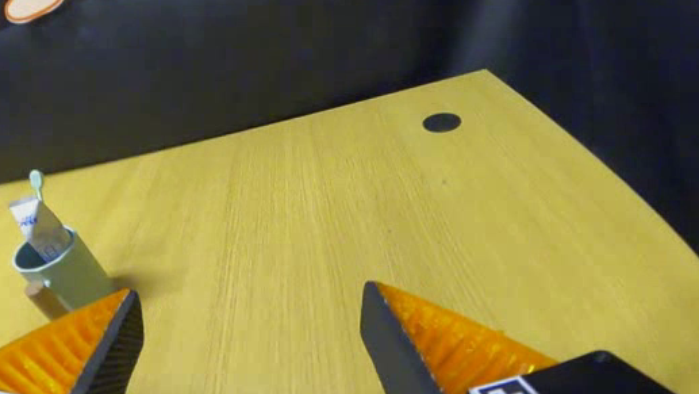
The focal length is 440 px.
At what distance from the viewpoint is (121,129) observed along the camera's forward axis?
661 mm

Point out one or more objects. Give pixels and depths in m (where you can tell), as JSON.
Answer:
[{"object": "toothbrush", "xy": [35, 183]}, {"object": "cup", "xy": [66, 270], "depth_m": 0.342}]

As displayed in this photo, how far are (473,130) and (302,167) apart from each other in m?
0.24

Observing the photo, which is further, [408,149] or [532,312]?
[408,149]

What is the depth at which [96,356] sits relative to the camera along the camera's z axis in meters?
0.10

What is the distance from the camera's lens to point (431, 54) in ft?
2.36

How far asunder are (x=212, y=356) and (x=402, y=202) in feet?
0.88

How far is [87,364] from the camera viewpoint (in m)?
0.09

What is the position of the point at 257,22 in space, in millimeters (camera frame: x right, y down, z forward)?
(-136, -304, 609)

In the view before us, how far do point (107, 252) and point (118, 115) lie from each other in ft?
1.04

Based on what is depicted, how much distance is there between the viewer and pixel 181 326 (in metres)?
0.35

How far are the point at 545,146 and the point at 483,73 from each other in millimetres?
305

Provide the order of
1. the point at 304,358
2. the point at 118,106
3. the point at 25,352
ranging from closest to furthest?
the point at 25,352, the point at 304,358, the point at 118,106

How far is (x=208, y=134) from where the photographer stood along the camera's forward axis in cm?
71.0

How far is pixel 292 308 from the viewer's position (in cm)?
37.3

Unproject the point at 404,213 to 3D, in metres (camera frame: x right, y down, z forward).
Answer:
(0.060, 0.021, 0.465)

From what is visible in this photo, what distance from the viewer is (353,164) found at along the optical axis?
22.25 inches

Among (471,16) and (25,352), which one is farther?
(471,16)
